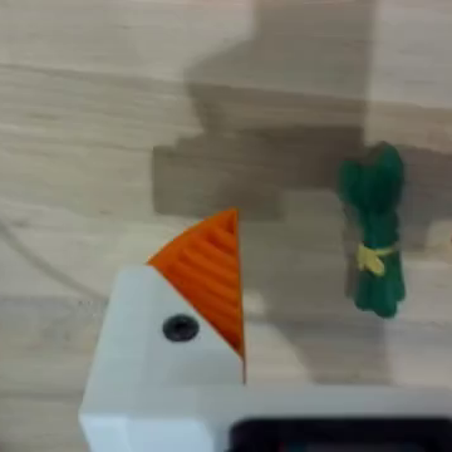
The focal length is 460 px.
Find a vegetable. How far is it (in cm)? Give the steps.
Location: (373, 239)
Opposite edges: (370, 147), (372, 312)
Apparent size = sqrt((372 - 370)^2 + (312 - 147)^2) = 165 px
Real size ≈ 9.4 cm
Depth = focal length * real size / apparent size = 460 * 9.4 / 165 = 26.2 cm
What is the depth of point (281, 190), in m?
0.256
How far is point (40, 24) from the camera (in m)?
0.227
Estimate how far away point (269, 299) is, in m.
0.279
